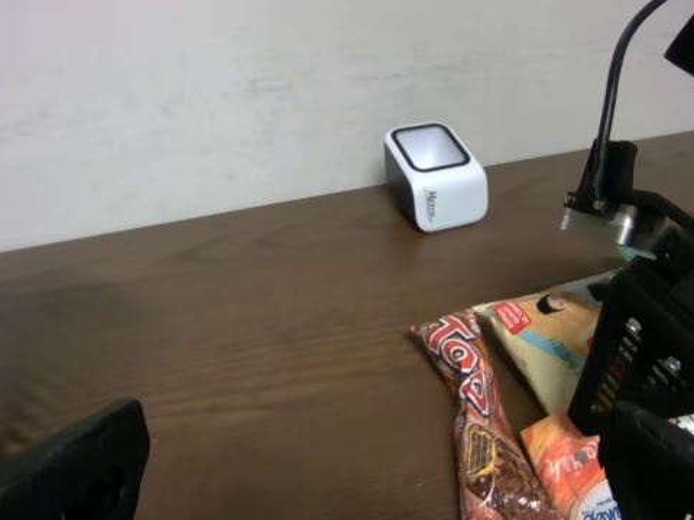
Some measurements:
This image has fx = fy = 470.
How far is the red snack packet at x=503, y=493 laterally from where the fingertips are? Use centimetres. 6.7 centimeters right.
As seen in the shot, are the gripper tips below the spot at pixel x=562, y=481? No.
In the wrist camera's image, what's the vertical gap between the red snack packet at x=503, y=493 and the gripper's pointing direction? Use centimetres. 13.6 centimeters down.
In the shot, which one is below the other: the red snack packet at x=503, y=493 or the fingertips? The red snack packet at x=503, y=493.
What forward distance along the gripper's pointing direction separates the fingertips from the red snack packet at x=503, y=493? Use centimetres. Approx. 8.8 centimeters.
